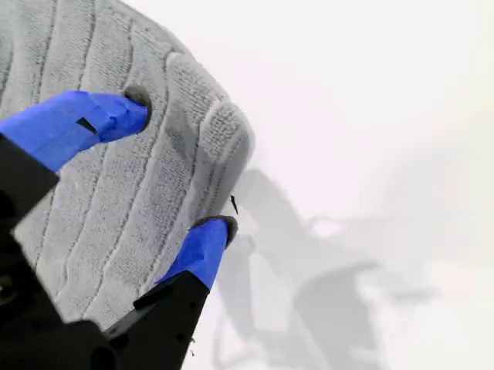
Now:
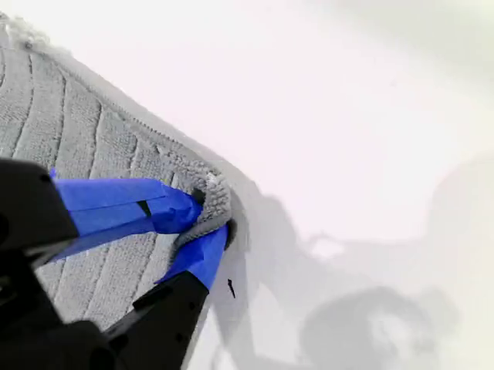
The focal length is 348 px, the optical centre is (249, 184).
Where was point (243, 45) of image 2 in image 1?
out of view
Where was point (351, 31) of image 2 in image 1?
out of view
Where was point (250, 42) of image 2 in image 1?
out of view
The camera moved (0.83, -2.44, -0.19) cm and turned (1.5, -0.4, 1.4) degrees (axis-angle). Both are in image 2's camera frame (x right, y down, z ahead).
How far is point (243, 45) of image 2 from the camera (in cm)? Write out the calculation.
Same point in image 1: out of view, so can't triangulate
Depth: about 14.7 cm
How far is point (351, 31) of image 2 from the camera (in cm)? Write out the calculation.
Same point in image 1: out of view, so can't triangulate
Depth: about 13.1 cm
